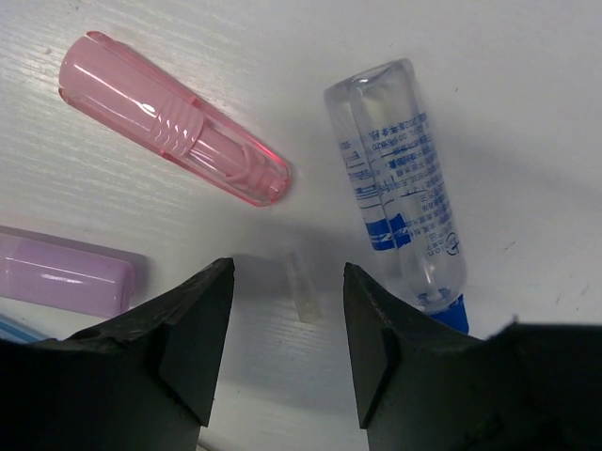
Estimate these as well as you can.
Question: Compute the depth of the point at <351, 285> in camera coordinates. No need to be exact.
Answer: Around 0.12m.

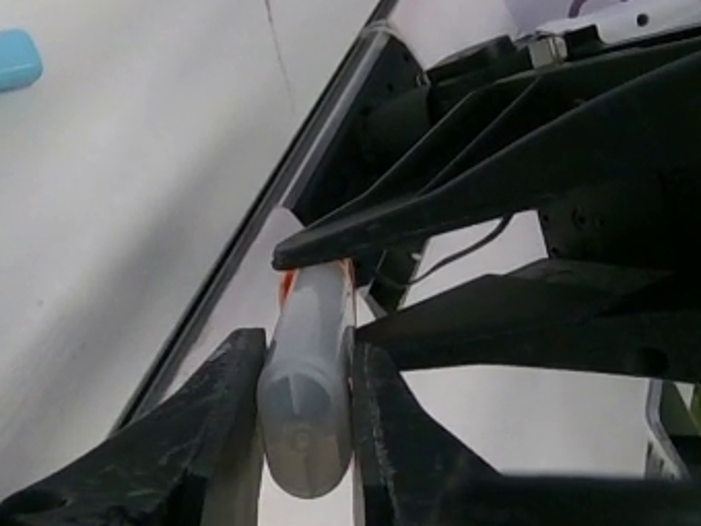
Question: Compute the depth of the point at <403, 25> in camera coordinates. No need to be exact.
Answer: Around 0.61m.

